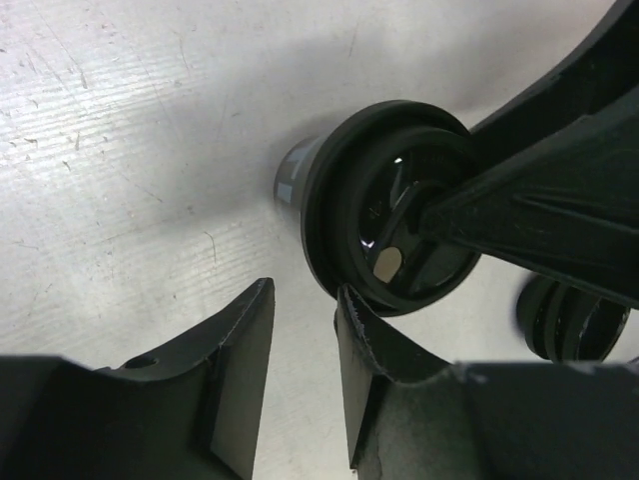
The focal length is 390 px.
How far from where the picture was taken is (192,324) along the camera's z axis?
0.244m

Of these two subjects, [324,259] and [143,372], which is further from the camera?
[324,259]

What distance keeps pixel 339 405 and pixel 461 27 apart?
280mm

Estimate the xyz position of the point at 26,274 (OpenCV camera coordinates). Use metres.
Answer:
(-0.154, 0.016, 0.205)

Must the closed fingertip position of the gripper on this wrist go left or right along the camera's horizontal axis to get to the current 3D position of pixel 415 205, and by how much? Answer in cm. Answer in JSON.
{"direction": "right", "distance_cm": 4.2}

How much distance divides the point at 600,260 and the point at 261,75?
18.4cm

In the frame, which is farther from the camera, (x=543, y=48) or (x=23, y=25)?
(x=543, y=48)

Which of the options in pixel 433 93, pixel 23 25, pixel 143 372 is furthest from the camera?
pixel 433 93

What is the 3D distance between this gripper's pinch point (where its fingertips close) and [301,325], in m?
0.127

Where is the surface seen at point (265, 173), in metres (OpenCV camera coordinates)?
(-0.031, -0.042, 0.235)

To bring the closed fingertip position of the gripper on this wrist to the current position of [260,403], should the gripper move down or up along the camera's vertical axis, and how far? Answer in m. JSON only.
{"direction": "down", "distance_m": 0.033}

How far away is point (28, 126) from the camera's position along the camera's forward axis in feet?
0.619

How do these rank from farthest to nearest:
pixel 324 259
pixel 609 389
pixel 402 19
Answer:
pixel 402 19, pixel 324 259, pixel 609 389

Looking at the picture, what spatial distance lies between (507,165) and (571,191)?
21 mm

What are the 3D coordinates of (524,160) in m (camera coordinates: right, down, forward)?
(0.069, -0.028, 0.129)

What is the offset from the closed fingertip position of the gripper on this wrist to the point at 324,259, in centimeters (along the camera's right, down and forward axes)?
(0.8, -1.1, 0.1)

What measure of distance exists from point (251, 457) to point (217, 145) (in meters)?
0.165

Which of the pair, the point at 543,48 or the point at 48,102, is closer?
the point at 48,102

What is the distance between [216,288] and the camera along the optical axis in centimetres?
24.3

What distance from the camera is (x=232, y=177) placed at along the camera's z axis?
0.229m

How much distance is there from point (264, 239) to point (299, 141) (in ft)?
0.208

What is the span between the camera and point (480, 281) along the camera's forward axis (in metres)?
0.317

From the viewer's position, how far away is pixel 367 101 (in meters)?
0.245

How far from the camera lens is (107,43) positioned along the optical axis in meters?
0.191

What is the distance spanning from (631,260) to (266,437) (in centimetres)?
25.1

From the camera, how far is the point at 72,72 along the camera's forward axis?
18.9 centimetres

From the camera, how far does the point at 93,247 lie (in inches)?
8.38
